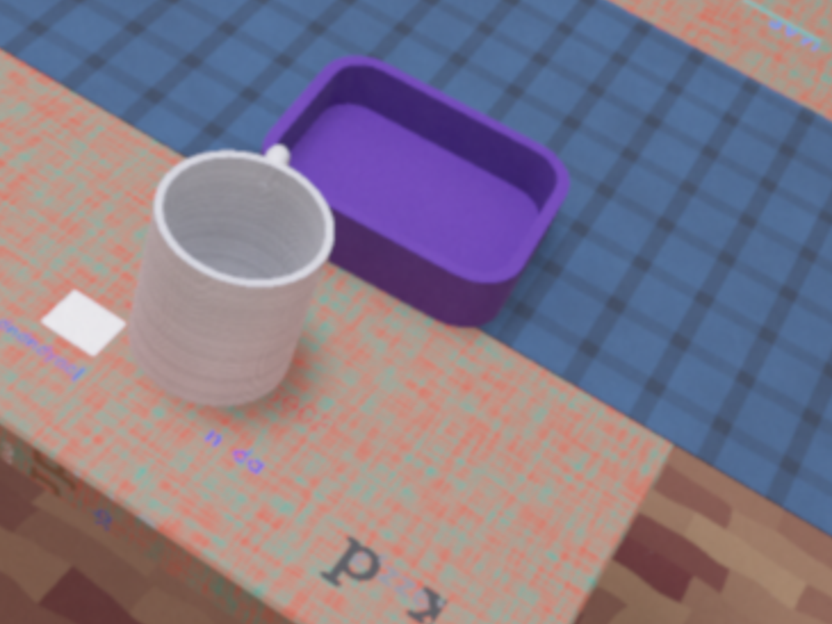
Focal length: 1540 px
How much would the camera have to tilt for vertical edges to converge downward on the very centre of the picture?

About 44 deg.

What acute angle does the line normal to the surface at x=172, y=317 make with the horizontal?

About 0 deg.

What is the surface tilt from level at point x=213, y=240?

About 90 deg.

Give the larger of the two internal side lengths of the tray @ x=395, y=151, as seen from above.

About 129 millimeters.

